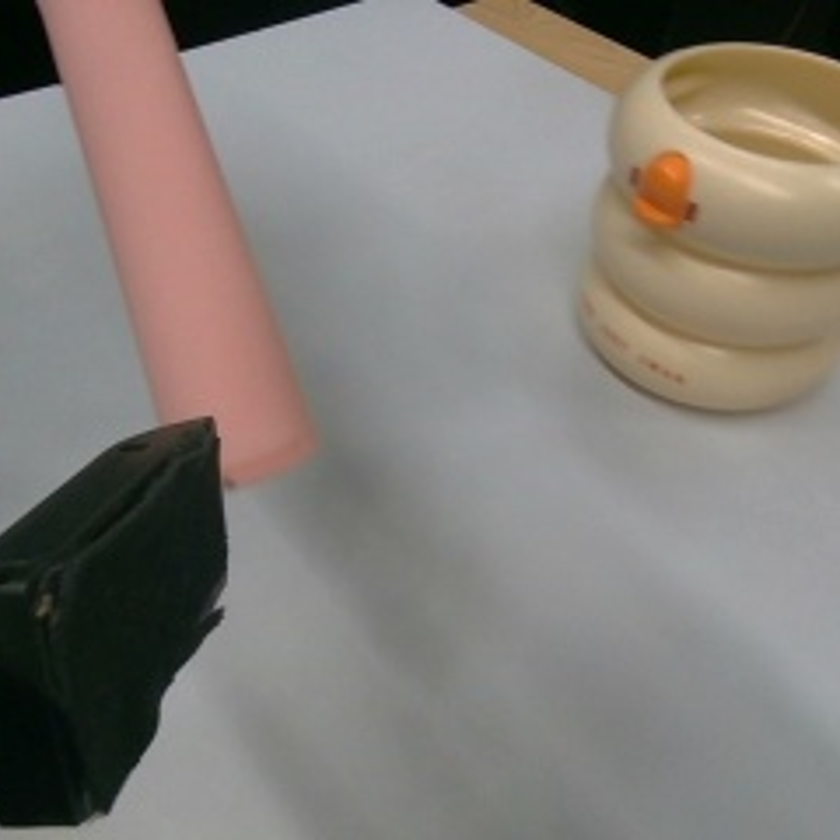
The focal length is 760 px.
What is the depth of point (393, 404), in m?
0.277
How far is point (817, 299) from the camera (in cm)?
23.9
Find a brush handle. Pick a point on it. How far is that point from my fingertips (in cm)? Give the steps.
Where the fingertips would meet: at (528, 463), depth ≈ 11.2 cm
Brush handle: at (208, 337), depth ≈ 15.4 cm
Forward = object depth - fingertip depth = 15.4 - 11.2 = 4.2 cm
Right of the fingertips ≈ -6.1 cm
Down from the fingertips ≈ -2.3 cm
Straight-line distance = √(forward² + right² + down²) = √(4.2² + (-6.1)² + (-2.3)²) = 7.8 cm
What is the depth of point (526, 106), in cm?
42.9
